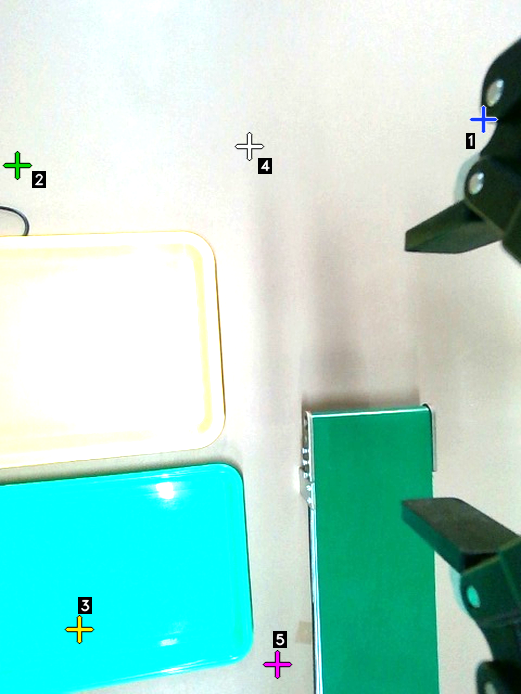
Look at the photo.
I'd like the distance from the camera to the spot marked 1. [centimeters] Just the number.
59.9

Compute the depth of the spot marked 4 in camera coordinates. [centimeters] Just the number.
55.1

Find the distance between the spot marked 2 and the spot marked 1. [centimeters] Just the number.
63.4

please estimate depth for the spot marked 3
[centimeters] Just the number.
51.9

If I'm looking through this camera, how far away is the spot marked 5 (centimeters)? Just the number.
55.7

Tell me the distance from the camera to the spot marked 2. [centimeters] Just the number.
51.0

